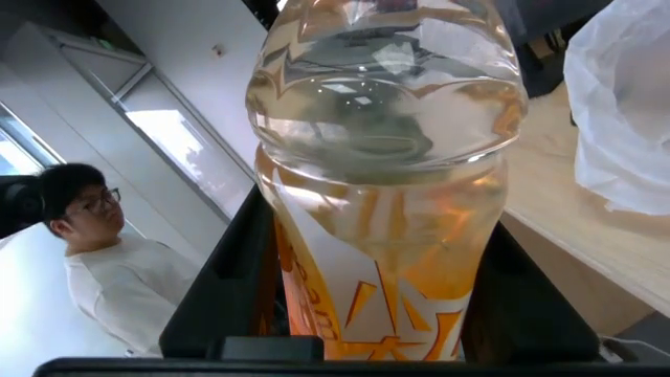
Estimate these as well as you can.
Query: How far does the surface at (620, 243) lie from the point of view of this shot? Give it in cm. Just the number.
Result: 35.0
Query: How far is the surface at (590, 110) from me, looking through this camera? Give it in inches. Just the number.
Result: 17.3
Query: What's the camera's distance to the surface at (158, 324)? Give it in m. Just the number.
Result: 0.840
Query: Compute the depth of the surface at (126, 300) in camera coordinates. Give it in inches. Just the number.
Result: 32.9
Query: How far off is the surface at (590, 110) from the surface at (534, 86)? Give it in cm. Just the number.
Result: 40.9
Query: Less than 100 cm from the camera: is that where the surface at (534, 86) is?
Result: Yes
